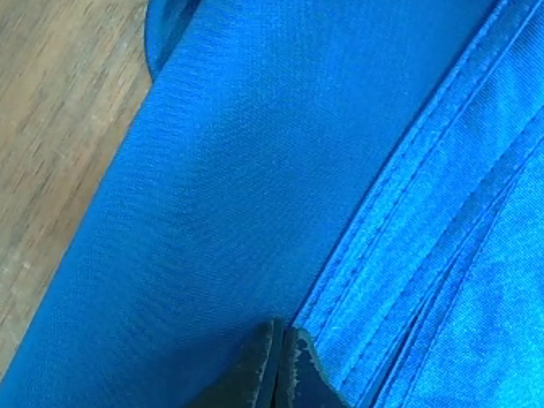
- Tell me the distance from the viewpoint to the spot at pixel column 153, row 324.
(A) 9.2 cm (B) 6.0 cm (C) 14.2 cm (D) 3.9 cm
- (C)
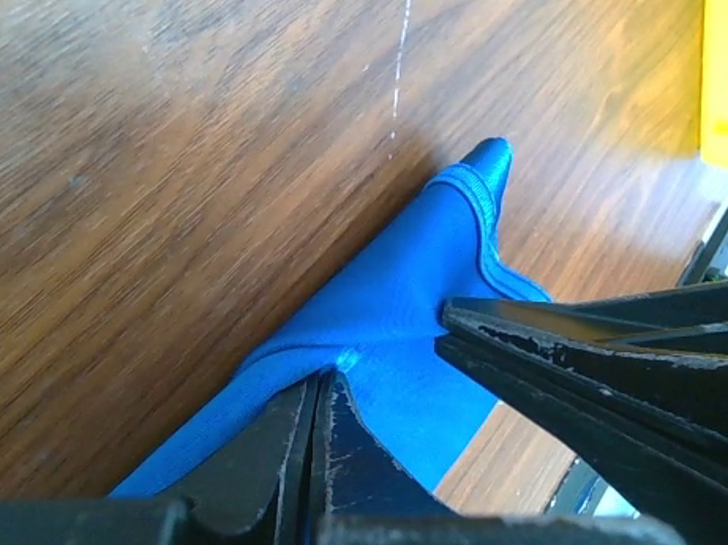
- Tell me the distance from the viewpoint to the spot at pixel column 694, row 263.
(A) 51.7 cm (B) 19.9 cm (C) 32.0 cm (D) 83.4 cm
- (A)
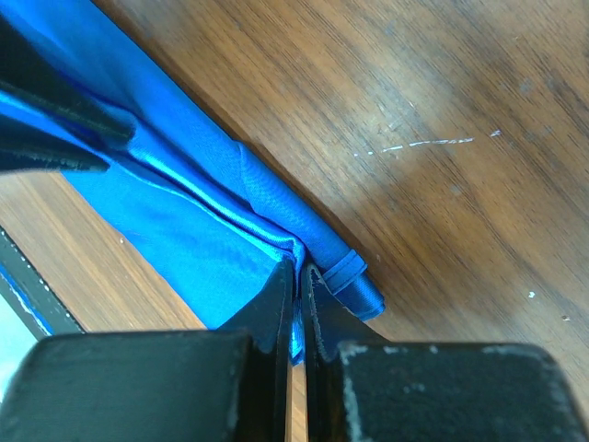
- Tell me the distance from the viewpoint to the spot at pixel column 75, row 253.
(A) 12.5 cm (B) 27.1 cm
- (B)
